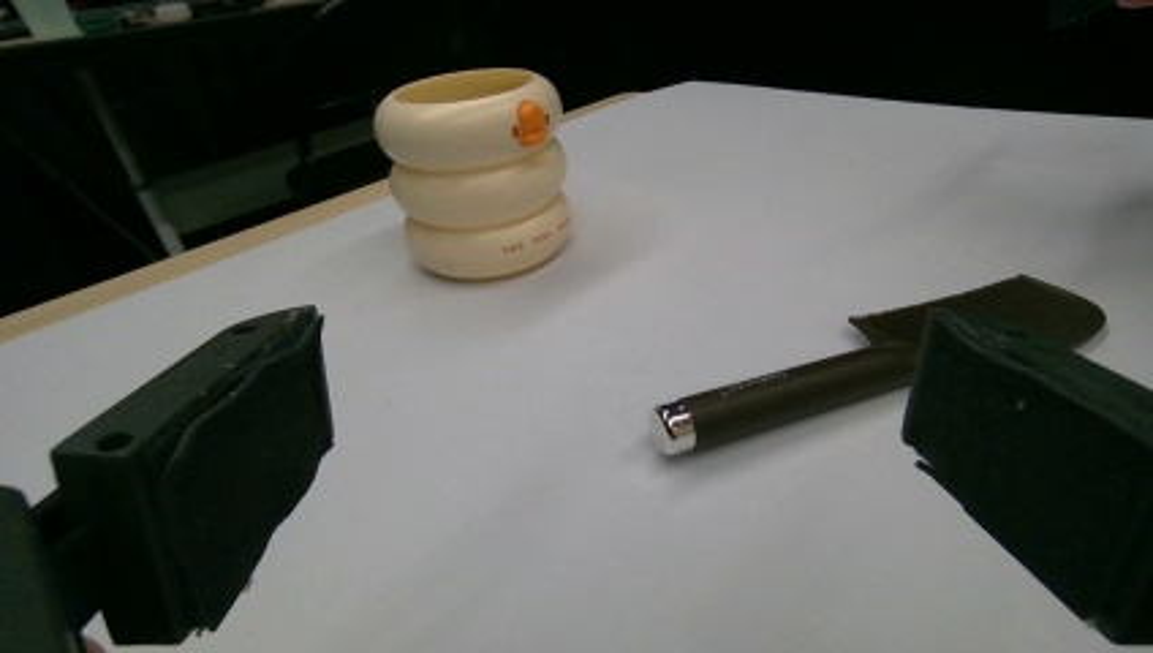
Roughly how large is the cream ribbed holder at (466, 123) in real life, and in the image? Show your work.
True size: about 9.7 cm
Edge pixels: (389, 185), (564, 163)
Size in pixels = sqrt((564 - 389)^2 + (185 - 163)^2) = 176 px
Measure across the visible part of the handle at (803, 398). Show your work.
True size: about 1.8 cm
Edge pixels: (795, 368), (809, 416)
Size in pixels = sqrt((809 - 795)^2 + (416 - 368)^2) = 50 px
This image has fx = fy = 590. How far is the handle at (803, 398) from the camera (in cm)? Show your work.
Distance = focal length * true size / size in pixels = 590 * 1.8 / 50 = 21.2 cm
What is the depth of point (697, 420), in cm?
20.6
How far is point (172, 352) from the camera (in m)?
0.31
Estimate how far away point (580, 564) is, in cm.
18.6
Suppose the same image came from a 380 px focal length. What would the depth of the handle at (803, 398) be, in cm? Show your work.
Distance = focal length * true size / size in pixels = 380 * 1.8 / 50 = 13.7 cm
